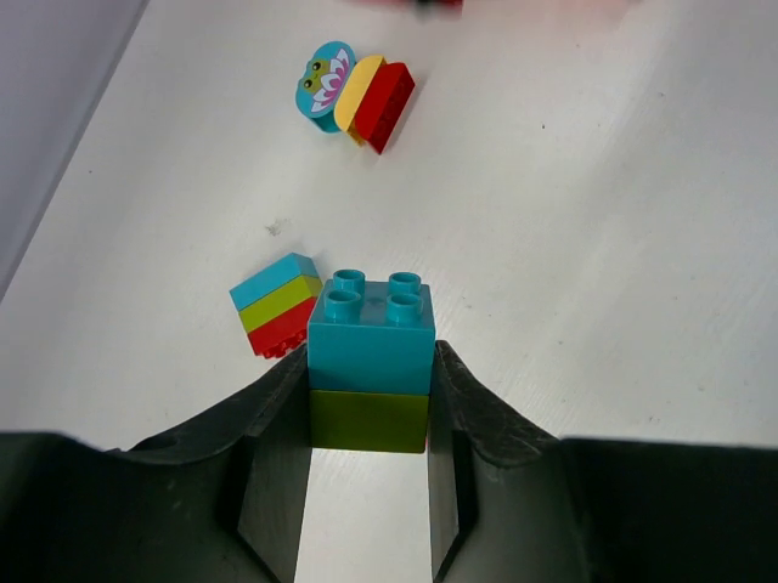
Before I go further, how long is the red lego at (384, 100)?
2.4 inches

